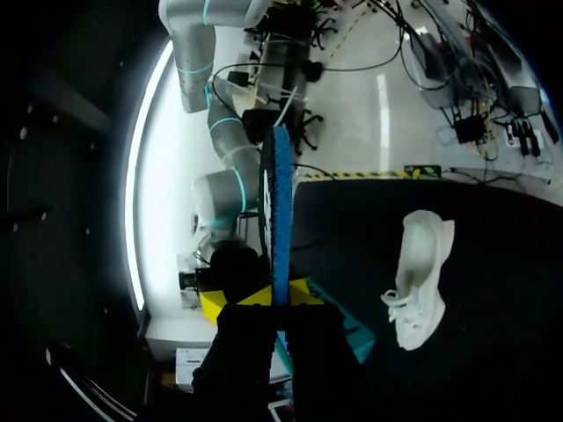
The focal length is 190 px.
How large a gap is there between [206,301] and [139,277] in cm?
375.9

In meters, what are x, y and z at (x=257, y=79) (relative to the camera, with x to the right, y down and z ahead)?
(-0.388, -2.129, 2.316)

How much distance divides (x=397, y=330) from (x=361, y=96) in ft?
6.038

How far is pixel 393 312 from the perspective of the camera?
0.285 m

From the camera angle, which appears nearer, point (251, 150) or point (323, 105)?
point (251, 150)

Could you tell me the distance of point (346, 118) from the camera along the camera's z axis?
1.610 meters

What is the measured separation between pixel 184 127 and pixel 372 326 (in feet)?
11.056

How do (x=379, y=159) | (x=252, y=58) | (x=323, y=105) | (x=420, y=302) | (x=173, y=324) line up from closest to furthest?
(x=420, y=302) → (x=379, y=159) → (x=323, y=105) → (x=252, y=58) → (x=173, y=324)

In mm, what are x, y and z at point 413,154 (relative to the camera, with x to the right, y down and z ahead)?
(873, -408, 956)

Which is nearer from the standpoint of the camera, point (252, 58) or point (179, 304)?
point (252, 58)

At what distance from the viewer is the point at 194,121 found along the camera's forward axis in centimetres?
258.6

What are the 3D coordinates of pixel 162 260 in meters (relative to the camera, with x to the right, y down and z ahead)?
(-2.153, 0.807, 2.770)

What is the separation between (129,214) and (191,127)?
173.2 cm

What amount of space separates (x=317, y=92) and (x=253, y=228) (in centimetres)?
241.1

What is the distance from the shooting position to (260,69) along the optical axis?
227.5cm

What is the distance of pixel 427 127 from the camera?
0.822 meters

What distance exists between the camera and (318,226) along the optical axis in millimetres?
695

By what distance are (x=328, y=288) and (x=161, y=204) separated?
9.874ft

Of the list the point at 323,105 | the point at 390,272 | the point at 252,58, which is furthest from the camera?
the point at 252,58

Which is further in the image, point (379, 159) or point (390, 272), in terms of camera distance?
point (379, 159)

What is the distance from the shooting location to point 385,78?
1074 millimetres

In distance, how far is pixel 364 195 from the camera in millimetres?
486

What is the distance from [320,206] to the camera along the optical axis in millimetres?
693
